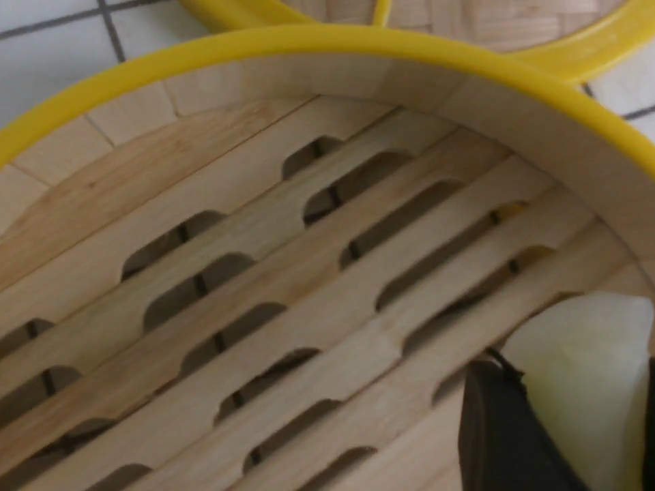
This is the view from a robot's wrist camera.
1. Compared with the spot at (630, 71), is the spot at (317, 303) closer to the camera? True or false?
True
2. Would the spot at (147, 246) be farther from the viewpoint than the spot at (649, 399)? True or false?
True
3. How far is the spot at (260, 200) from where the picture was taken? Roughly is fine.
18 centimetres
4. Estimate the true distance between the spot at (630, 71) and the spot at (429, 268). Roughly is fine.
13 centimetres
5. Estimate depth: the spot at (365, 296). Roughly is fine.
18 centimetres
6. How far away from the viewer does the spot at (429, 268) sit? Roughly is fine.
19 centimetres
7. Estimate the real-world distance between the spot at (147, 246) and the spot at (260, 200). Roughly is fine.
4 centimetres
